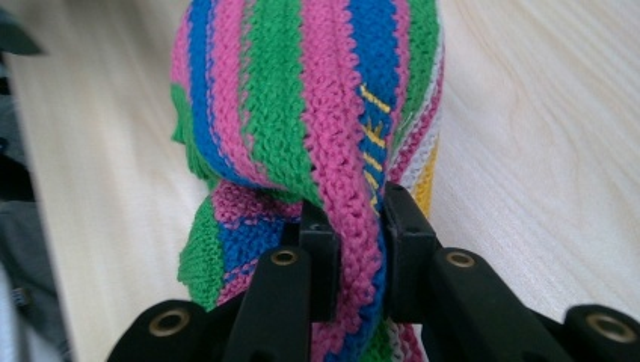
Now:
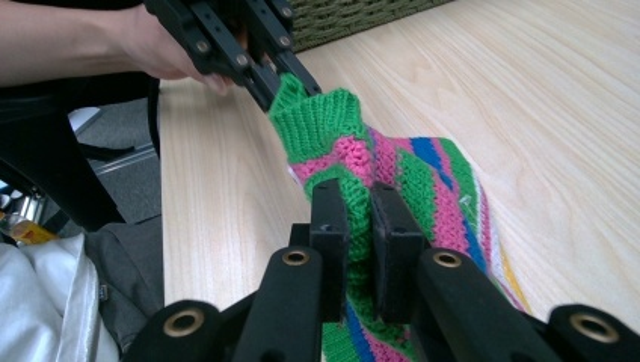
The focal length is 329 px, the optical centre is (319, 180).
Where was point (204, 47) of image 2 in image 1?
out of view
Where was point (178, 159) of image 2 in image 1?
[50, 127]
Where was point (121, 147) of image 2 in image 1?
hidden
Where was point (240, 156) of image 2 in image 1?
[136, 113]
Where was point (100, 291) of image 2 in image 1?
[15, 296]
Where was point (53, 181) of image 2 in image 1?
out of view
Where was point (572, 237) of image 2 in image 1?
[579, 193]
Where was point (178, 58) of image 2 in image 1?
out of view
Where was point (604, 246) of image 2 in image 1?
[617, 202]
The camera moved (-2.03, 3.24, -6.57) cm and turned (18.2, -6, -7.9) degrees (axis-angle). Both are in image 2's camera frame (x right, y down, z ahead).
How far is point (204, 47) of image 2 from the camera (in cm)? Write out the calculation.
In image 1: out of view, so can't triangulate
Estimated depth ~ 18.7 cm
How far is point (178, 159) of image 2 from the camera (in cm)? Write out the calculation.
In image 1: (50, 127)
Lens distortion: small
Corrected for the turn = (50, 127) rotated by (-18.2, 6, 7.9) degrees = (109, 201)
Parallax in x = 109 - 178 = -69 px
Pixels from centre = 109 - 319 = -210 px
Depth = (focal length * move right - pixels from centre * move ahead) / parallax = (329 * (-2.03) - (-210) * (-6.57)) / (-69) = (-667.87 - 1379.7) / (-69) = -2047.57 / (-69) = 29.7 cm
